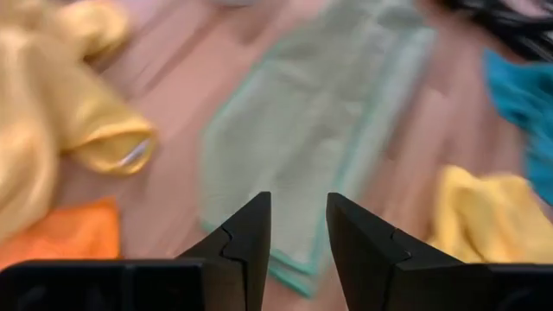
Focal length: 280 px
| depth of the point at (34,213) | 18.4cm |
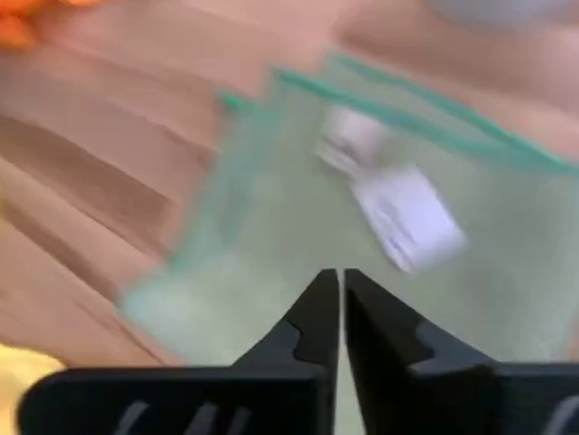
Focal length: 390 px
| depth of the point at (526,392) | 3.4cm |
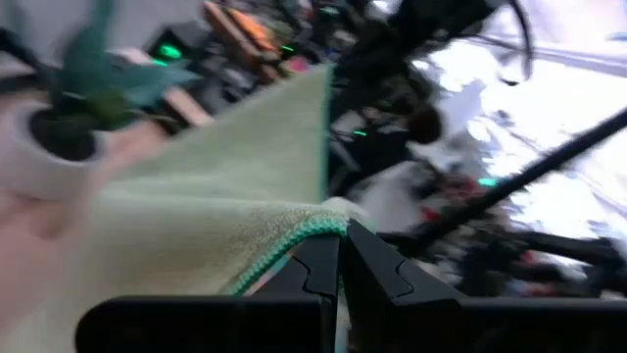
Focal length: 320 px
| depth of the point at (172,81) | 40.7cm |
